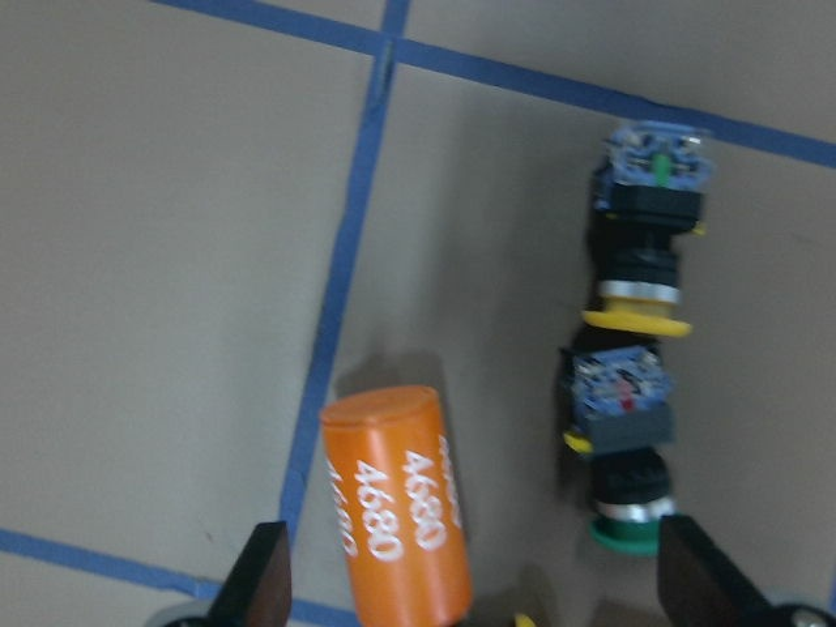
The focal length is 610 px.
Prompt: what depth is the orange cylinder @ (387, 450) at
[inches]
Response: approx. 8.4 inches

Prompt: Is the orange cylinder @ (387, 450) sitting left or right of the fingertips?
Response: left

